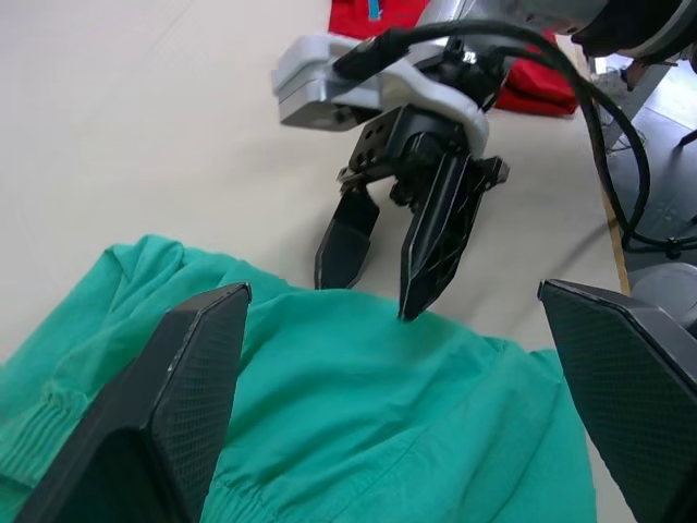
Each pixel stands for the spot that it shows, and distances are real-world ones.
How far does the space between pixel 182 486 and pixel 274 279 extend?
6.62 inches

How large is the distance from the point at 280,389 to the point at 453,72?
173mm

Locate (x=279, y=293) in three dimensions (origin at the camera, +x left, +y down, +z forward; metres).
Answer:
(0.034, 0.017, 0.222)

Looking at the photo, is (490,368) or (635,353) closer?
(635,353)

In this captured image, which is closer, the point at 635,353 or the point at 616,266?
the point at 635,353

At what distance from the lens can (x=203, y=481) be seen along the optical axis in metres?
0.071

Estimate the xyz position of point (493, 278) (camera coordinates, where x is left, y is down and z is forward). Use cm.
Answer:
(-8.8, 1.1, 25.5)

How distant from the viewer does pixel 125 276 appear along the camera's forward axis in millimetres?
224

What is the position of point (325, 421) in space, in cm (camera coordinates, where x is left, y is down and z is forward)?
(0.9, 7.1, 18.9)

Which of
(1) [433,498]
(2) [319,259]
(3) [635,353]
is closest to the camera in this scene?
(3) [635,353]

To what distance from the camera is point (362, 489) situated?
17.4 cm

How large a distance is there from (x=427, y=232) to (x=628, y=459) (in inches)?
4.94

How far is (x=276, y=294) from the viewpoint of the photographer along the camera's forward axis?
22.4cm

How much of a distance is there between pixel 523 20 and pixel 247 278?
0.207m

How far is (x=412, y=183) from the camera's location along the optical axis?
22.2 centimetres

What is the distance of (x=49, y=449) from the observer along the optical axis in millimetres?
173

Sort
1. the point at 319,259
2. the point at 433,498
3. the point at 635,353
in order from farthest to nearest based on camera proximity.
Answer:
the point at 319,259 → the point at 433,498 → the point at 635,353

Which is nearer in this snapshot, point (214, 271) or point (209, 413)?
point (209, 413)

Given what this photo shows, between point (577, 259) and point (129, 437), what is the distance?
27.6 centimetres

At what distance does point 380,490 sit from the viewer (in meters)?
0.173

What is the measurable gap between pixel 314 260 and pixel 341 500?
131 mm

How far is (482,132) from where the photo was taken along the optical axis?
0.696 ft

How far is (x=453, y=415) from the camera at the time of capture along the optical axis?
192 mm
